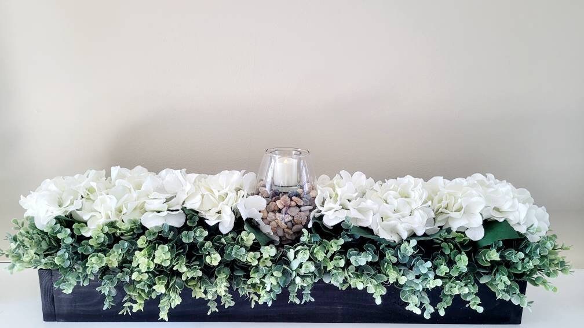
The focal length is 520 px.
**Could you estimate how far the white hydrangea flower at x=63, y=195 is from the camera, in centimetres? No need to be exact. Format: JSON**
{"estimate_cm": 80}

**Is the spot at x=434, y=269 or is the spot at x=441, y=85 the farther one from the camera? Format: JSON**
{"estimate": "spot at x=441, y=85"}

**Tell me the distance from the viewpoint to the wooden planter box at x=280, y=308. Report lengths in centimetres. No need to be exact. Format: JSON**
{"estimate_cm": 82}

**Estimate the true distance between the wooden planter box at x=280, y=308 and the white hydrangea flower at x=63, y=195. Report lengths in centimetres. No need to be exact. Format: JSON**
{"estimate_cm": 38}

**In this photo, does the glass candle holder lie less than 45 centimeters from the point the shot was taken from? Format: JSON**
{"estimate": false}

